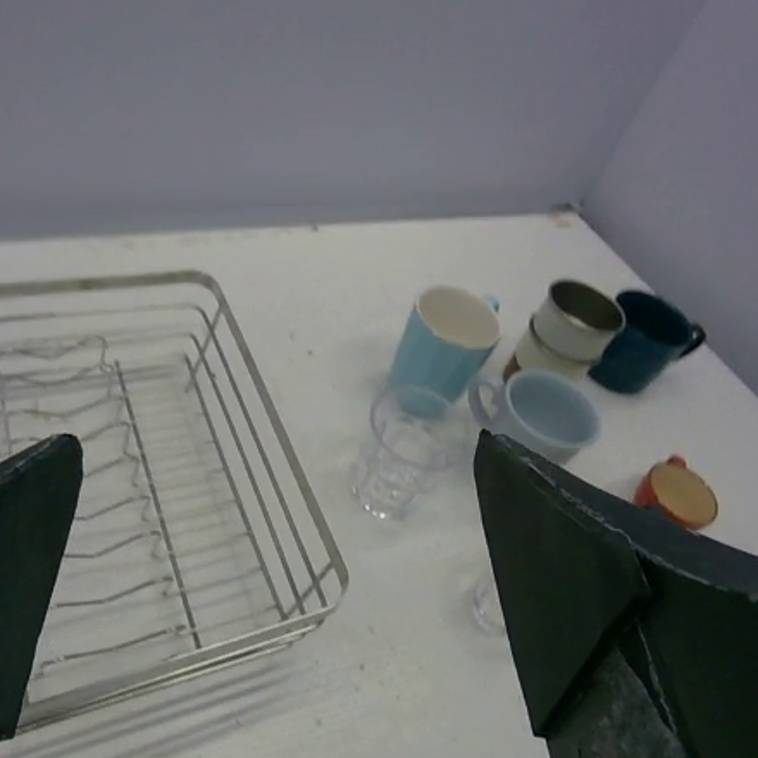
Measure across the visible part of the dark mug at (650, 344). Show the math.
Actual size ≈ 10.8 cm
Edge pixels: (633, 392), (667, 302)
Apparent size = √((667 - 633)² + (392 - 302)²) = 96 px
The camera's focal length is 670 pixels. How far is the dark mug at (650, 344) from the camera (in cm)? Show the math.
Depth = focal length × actual size / apparent size = 670 × 10.8 / 96 = 75.4 cm
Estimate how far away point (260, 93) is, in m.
0.723
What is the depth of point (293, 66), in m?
0.712
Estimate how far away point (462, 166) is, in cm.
92.5
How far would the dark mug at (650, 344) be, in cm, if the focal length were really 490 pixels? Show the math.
Depth = focal length × actual size / apparent size = 490 × 10.8 / 96 = 55.1 cm
